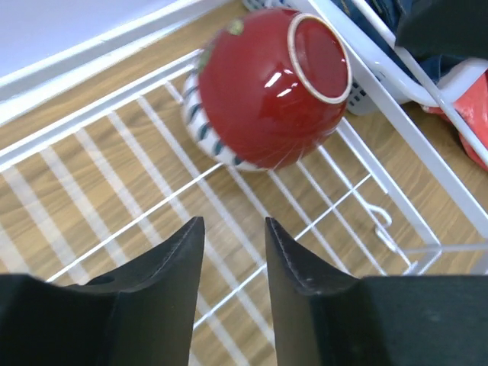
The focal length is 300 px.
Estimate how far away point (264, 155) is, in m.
0.207
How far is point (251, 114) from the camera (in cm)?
18.5
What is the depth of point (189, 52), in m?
0.311
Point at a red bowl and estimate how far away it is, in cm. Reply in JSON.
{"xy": [267, 91], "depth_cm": 17.6}
